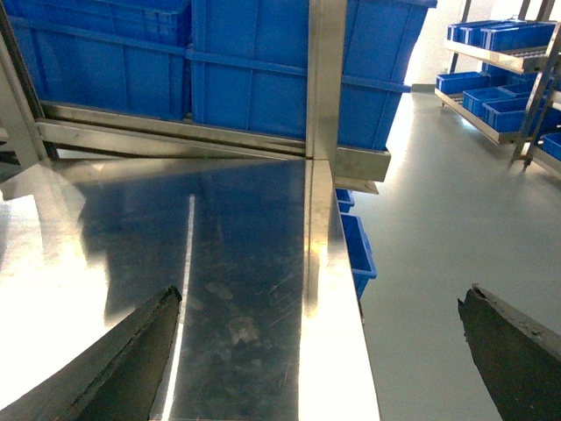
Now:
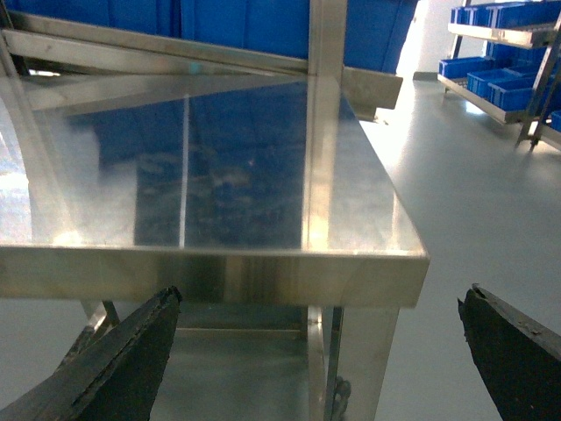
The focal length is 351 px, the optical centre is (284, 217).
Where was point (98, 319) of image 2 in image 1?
hidden
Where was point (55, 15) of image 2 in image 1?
[79, 97]
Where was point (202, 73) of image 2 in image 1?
[211, 155]
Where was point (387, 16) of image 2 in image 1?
[376, 104]
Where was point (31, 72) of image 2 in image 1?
[59, 153]
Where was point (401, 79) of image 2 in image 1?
[388, 155]
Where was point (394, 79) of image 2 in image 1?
[383, 156]
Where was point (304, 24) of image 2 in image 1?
[302, 110]
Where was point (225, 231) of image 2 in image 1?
[243, 400]
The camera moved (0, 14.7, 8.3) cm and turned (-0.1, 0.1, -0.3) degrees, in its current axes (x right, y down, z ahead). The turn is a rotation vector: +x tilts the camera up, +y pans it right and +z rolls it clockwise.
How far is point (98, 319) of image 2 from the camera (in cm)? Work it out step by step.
Match in image 1: hidden, so can't triangulate
Estimated depth ≈ 91.2 cm
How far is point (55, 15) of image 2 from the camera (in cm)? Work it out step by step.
Match in image 1: (79, 97)
Lens distortion: small
Without the rotation = (79, 97) rotated by (0.1, -0.1, 0.3) degrees = (79, 95)
Disparity in y = 95 − 15 = 80 px
Pixels from centre = 95 − 217 = -122 px
Depth = (focal length × move down − pixels from centre × move ahead) / disparity = (351 × 14.7 − (-122) × 8.3) / 80 = (5159.7 − (-1012.6)) / 80 = 6172.3 / 80 = 77.2 cm
